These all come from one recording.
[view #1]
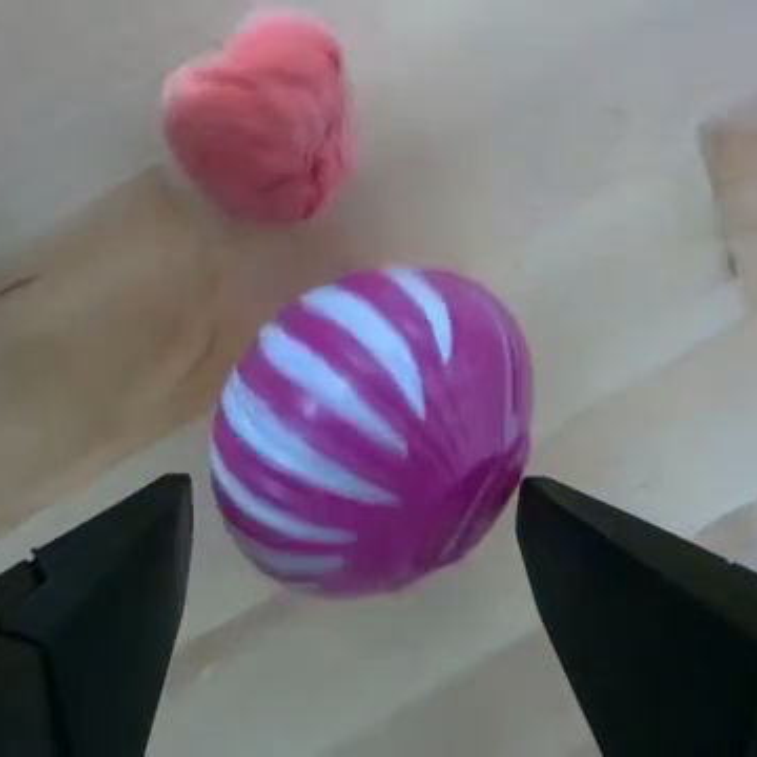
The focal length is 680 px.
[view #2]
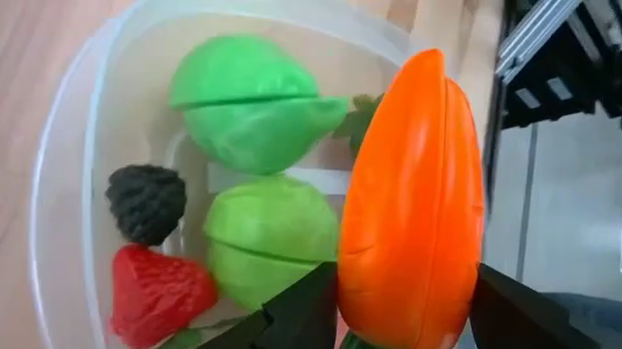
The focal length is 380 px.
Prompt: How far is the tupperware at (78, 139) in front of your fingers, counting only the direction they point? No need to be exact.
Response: 0.04 metres

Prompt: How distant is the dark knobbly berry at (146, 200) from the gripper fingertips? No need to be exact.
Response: 0.09 metres

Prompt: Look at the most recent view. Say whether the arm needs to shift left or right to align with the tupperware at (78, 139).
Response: left

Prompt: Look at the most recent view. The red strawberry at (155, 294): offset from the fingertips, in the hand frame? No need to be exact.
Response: left 0.08 metres; down 0.01 metres; forward 0.00 metres

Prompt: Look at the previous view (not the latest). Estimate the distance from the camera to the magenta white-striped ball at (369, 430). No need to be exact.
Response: 0.09 metres

